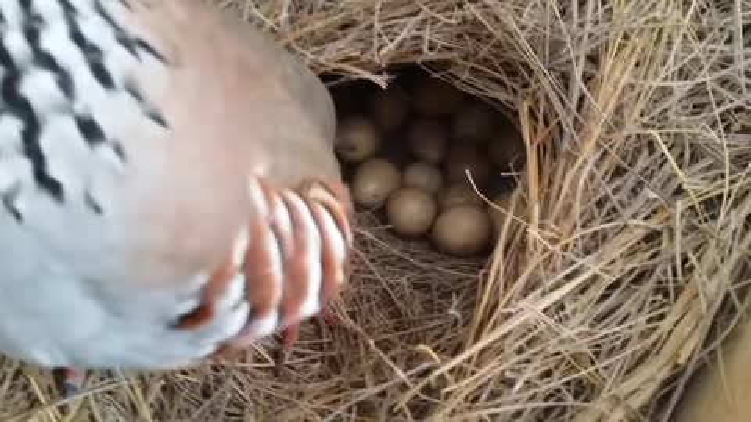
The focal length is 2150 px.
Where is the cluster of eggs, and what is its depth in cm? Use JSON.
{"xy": [431, 163], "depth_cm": 140.3}
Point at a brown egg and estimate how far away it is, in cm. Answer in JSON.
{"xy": [462, 230], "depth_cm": 133.9}
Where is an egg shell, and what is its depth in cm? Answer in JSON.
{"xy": [410, 211], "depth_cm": 136.2}
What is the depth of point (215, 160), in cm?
106.2
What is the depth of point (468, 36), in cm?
131.1
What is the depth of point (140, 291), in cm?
105.4
